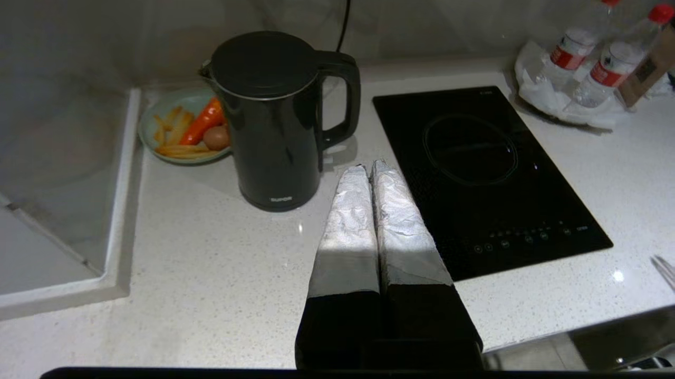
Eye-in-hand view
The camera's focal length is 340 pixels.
deeper of point <113, 55> and point <223, 316>: Point <113, 55>.
range offset point <220, 326> behind point <4, 262>: 9.5 centimeters.
depth to point <65, 227>: 38.1 centimeters.
farther from viewpoint point <480, 61> vs point <104, 62>: Point <480, 61>.
point <223, 316> ↔ point <220, 326> distance: 1.3 centimeters.
point <480, 61> ↔ point <4, 262> distance: 91.4 centimeters.
